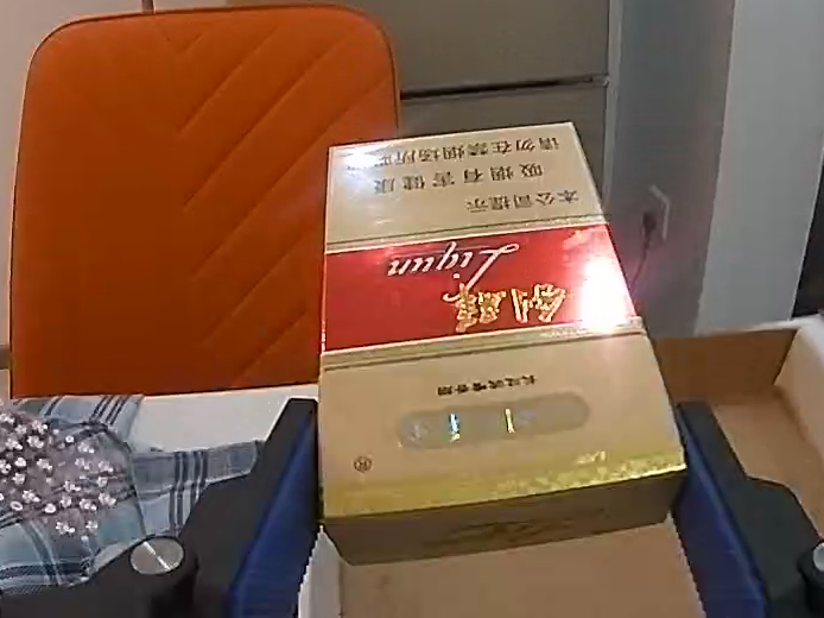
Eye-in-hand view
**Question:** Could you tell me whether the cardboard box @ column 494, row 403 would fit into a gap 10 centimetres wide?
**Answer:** Yes

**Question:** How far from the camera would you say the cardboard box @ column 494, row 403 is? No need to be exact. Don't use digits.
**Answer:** Eleven centimetres

